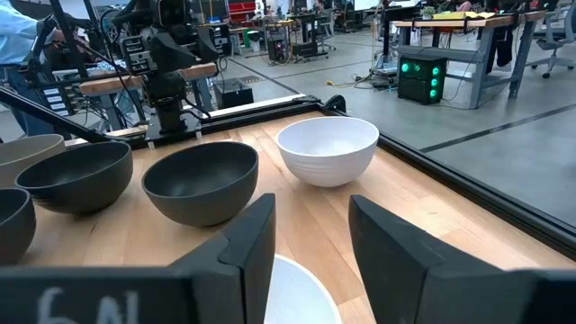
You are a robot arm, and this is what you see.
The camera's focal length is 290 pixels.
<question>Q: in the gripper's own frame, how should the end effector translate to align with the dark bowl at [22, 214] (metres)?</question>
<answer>0.311 m left, 0.116 m down</answer>
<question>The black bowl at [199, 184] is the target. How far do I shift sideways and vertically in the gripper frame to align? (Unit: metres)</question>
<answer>0.140 m left, 0.126 m down</answer>
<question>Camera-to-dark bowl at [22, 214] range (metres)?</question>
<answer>0.325 m</answer>
